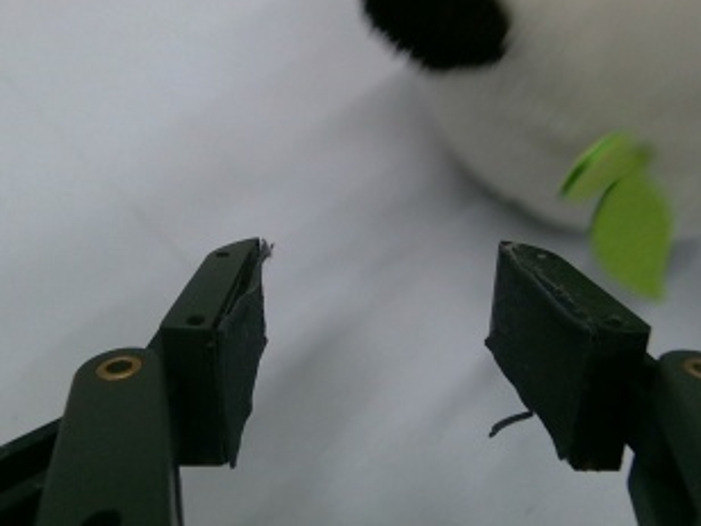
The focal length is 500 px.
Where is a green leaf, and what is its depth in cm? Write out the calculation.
Pixel: (636, 224)
Endpoints: (592, 239), (665, 198)
Span in pixels = √((665 − 592)² + (239 − 198)²) = 84 px
True span ≈ 2.1 cm
Distance from the camera = focal length × true span / span in pixels = 500 × 2.1 / 84 = 12.5 cm
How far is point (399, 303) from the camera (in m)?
0.147
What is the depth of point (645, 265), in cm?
13.6
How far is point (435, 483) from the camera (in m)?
0.123
